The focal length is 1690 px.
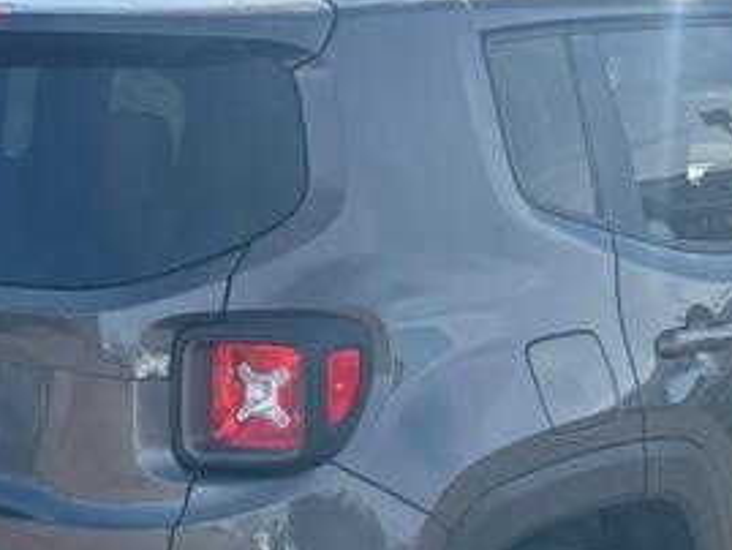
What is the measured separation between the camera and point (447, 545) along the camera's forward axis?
2.93 m

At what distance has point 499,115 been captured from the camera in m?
3.25

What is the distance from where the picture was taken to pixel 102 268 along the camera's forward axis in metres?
2.92

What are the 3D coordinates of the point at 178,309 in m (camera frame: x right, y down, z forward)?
(-0.31, 0.06, 2.83)

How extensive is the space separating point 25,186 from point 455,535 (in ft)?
3.22

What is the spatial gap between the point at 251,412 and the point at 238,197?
1.22ft

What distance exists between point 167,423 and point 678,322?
3.76 ft

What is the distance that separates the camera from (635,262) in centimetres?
338

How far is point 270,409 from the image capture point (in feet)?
9.20

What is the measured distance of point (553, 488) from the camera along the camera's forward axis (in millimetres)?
3110

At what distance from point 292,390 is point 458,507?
0.38 metres

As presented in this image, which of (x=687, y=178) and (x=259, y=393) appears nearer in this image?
(x=259, y=393)

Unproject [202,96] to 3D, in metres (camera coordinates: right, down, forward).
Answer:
(-0.28, -0.31, 3.00)

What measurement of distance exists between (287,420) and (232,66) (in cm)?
64

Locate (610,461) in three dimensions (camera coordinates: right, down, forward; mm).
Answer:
(472, 358, 3228)

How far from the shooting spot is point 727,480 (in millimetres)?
3535

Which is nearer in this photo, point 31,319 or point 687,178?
point 31,319

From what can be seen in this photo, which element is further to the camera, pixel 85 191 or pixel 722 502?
pixel 722 502

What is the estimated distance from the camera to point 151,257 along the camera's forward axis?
2.89 meters

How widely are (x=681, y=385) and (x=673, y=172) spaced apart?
474mm

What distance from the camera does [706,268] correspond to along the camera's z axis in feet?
11.6
